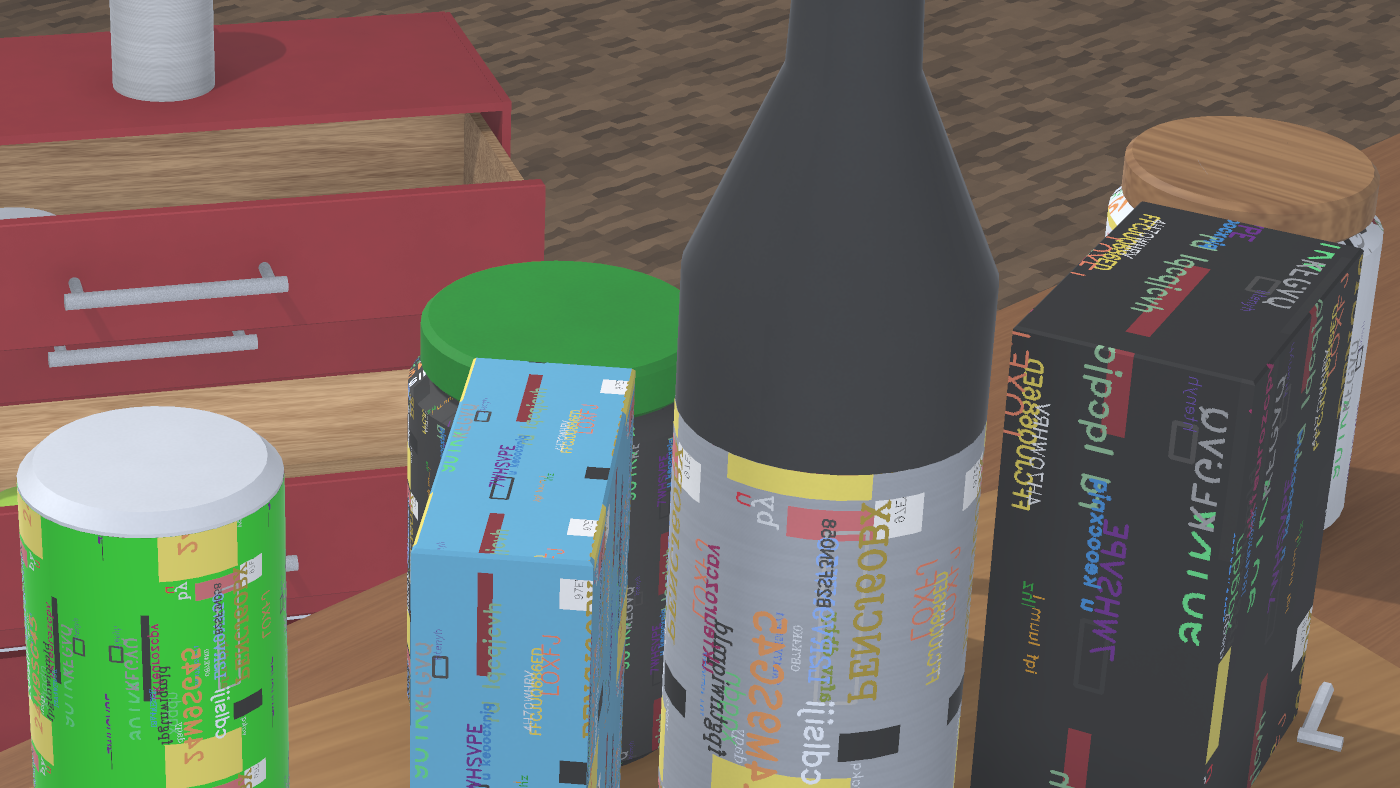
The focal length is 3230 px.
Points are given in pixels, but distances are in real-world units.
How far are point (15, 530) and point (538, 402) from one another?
1.545 m

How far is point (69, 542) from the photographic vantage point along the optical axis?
783mm

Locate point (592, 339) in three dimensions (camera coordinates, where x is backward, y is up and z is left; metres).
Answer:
(-0.871, 0.015, 0.029)

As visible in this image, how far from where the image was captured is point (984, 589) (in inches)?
39.90

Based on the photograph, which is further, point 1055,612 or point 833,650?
point 1055,612

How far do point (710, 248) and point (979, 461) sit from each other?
0.086 m

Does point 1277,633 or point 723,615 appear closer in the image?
point 723,615

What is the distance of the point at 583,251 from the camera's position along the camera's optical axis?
11.114 ft

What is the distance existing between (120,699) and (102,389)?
61.69 inches

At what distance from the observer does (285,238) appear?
86.19 inches

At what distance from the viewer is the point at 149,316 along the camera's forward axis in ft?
7.167

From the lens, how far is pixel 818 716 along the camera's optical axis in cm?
78.0

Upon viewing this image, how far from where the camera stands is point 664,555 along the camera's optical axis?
88.3 centimetres

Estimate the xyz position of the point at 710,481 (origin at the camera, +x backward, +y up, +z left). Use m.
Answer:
(-0.767, -0.021, -0.002)

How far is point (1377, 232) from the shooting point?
3.341 feet

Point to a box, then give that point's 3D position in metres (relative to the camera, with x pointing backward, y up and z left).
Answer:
[1163,506], at (-0.831, -0.029, -0.119)

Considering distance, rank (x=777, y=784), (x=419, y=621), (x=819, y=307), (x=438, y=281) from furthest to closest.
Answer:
(x=438, y=281) > (x=777, y=784) > (x=819, y=307) > (x=419, y=621)

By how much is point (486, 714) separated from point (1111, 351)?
22.6cm
